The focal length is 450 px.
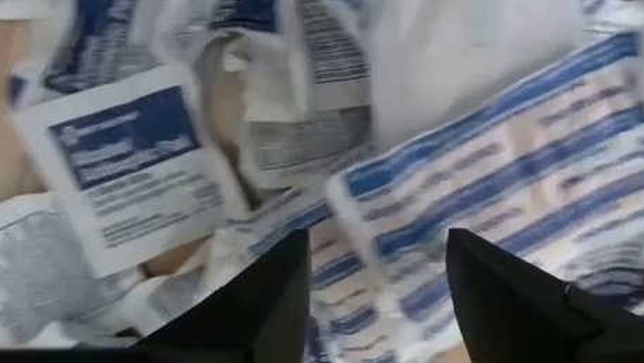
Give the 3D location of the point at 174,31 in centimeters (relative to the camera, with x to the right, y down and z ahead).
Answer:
(-3.8, -3.9, 11.9)

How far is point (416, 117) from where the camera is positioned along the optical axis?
0.10m

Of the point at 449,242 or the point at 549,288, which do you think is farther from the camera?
the point at 449,242

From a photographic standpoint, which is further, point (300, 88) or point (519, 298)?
point (300, 88)

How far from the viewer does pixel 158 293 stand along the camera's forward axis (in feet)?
0.45

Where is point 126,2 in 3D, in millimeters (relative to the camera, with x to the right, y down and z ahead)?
(-52, -48, 123)

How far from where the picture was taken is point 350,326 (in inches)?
4.47

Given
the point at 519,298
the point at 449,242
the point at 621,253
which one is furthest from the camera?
the point at 621,253

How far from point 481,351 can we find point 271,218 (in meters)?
0.06

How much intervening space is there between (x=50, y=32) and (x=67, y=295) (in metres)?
0.07

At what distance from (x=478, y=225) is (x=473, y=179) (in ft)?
0.04

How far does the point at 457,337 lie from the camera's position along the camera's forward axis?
0.373 ft

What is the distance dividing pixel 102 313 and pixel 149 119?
6.1cm

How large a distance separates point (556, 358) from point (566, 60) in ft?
0.24

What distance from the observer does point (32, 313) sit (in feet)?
0.45

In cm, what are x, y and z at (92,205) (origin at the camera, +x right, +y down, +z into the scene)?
(-6.3, 0.7, 12.8)

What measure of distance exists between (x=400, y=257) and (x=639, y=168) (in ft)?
0.22

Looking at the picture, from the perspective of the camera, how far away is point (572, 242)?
115 millimetres

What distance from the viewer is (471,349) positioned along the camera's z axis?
92 millimetres

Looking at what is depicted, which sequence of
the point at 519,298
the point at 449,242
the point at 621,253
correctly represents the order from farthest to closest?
1. the point at 621,253
2. the point at 449,242
3. the point at 519,298

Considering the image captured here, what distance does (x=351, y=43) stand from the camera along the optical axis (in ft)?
0.36

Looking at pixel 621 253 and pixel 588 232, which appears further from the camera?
pixel 621 253

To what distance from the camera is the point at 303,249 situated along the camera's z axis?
0.09 metres
